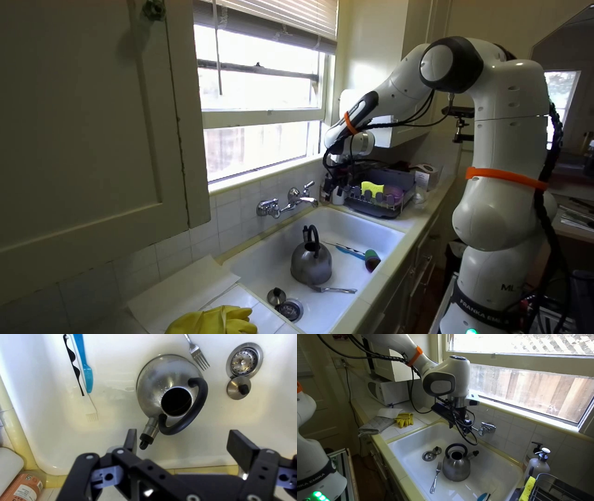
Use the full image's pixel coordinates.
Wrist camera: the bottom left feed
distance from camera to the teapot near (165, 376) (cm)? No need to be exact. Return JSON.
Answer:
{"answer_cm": 41}
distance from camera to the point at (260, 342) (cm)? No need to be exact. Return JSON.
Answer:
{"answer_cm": 48}
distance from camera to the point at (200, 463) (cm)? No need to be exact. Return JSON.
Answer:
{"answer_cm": 47}
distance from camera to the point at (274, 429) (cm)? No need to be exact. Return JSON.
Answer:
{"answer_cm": 54}
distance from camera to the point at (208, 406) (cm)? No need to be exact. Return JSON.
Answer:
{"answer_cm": 55}
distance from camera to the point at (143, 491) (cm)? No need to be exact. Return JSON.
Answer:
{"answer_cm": 10}
